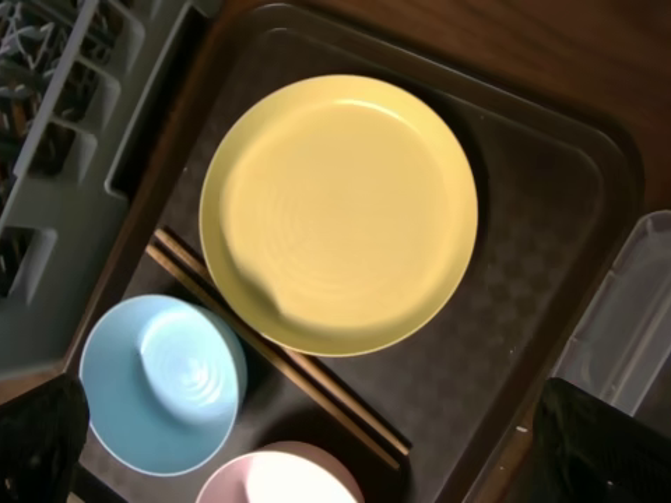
Q1. In the actual world, the point at 190,25 is how far from the point at 358,285 (metres)? Round it.
A1. 0.23 meters

Q2. In three-dimensional space, how far apart are the point at 446,162 and the point at 25,380 (metres)? Round it.
A2. 0.38 meters

Q3. Tell me how far into the scene the point at 13,320 sits, measured from the camera. Give it in metres. Round it.
A3. 0.30 meters

Q4. Estimate the distance between the camera and the point at 190,25. Give it in metres. Round it.
A4. 0.33 meters

Q5. Distance from camera: which is greater, the point at 25,380 or the point at 358,285?
A5. the point at 25,380

